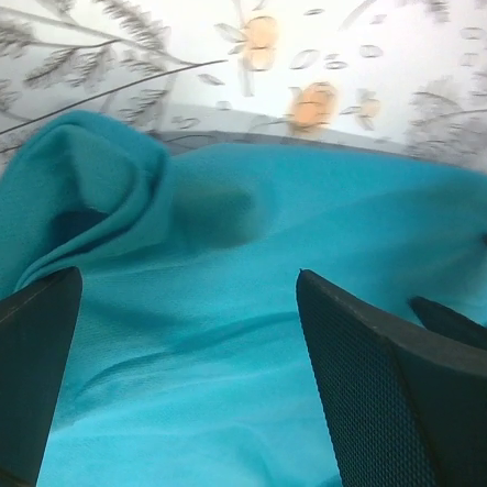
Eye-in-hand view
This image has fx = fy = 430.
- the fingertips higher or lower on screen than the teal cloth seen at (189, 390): higher
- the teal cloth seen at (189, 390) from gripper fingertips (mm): 90
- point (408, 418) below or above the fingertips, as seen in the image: below
